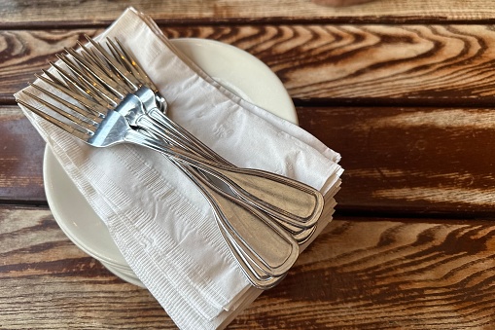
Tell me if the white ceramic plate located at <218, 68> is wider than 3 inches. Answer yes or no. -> Yes
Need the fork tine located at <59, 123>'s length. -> I'd say 1.9 inches.
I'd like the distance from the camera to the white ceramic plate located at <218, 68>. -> Somewhere near 17.3 inches.
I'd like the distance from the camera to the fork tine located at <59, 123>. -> Roughly 15.6 inches from the viewpoint.
